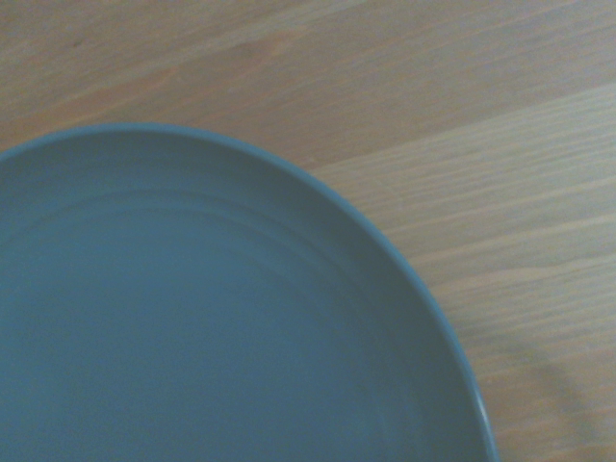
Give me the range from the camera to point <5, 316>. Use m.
0.187
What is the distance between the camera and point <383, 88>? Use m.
0.178
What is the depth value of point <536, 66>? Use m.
0.168
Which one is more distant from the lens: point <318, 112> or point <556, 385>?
point <318, 112>
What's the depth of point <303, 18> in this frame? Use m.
0.189
